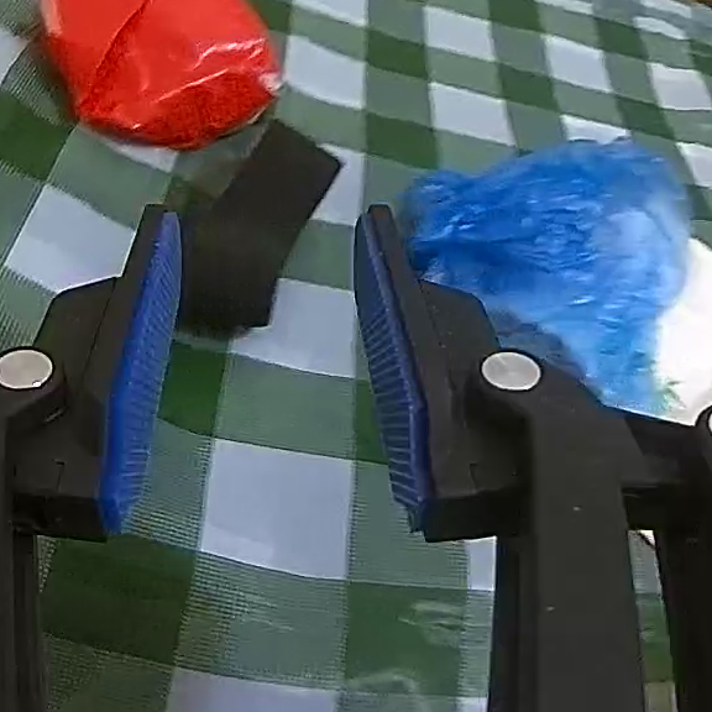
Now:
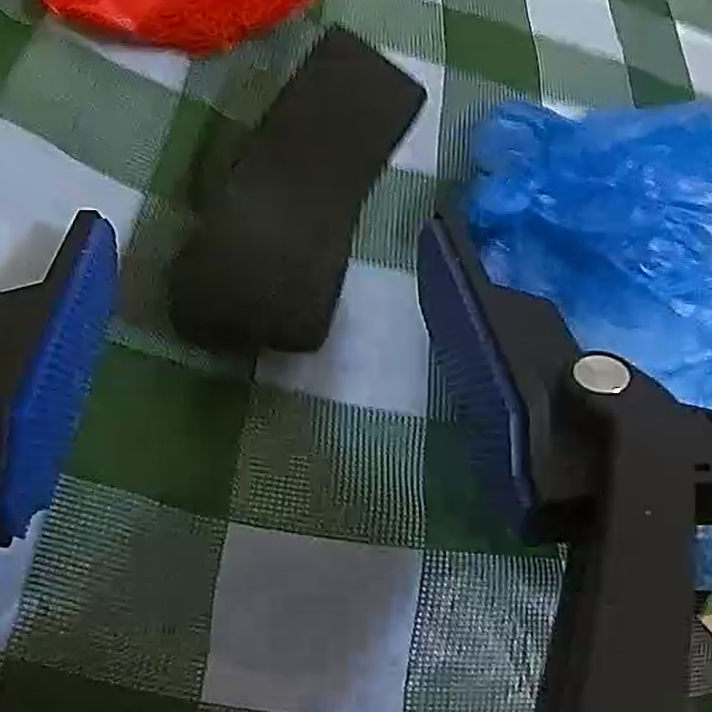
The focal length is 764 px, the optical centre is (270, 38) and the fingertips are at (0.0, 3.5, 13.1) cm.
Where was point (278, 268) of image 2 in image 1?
[237, 267]
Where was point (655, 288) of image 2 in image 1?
[546, 266]
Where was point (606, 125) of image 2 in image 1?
[496, 173]
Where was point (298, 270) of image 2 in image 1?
[250, 277]
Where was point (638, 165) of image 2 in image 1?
[523, 192]
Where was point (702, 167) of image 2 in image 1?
[571, 187]
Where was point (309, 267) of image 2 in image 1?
[257, 266]
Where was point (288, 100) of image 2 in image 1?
[244, 172]
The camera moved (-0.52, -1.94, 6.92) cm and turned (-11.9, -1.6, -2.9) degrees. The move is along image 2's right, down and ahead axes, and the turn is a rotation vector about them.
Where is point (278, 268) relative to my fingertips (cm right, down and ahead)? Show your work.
Match in image 1: (237, 267)
Lens distortion: small
With the camera's turn undone = (237, 267) rotated by (11.9, 1.6, 2.9) degrees = (252, 101)
Shift in y = 101 - 268 = -167 px
Pixels from centre = 101 - 38 = 63 px
Depth = (focal length × move down - pixels from centre × move ahead) / shift = (764 × (-1.94) - 63 × 6.92) / (-167) = (-1482.16 - 435.96) / (-167) = -1918.12 / (-167) = 11.5 cm
Right of the camera = (x - centre x) × depth / focal length = (278 - 270) × 11.5 / 764 = 0.1 cm
Down from the camera = (y - centre y) × depth / focal length = (268 - 38) × 11.5 / 764 = 3.5 cm
From the fingertips = (right, down, depth) - fingertips = (0.1, 3.5, 11.5) - (0.0, 3.5, 13.1) = (0.1, 0.0, -1.6) cm
If I closed now, would that point be between the fingertips? yes
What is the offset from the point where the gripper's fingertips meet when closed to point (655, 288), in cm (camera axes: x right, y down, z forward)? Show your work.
Match in image 1: (546, 266)
Lens distortion: noticeable, but triangulation still works here
With the camera's turn undone = (546, 266) rotated by (11.9, 1.6, 2.9) degrees = (551, 116)
Shift in y = 116 - 288 = -172 px
Pixels from centre = 116 - 38 = 78 px
Depth = (focal length × move down - pixels from centre × move ahead) / shift = (764 × (-1.94) - 78 × 6.92) / (-172) = (-1482.16 - 539.76) / (-172) = -2021.92 / (-172) = 11.8 cm
Right of the camera ≈ 6.9 cm
Down from the camera ≈ 4.4 cm
From the fingertips = (right, down, depth) - fingertips = (6.9, 4.4, 11.8) - (0.0, 3.5, 13.1) = (6.9, 0.9, -1.3) cm
If I closed now, would that point be between the fingertips? no
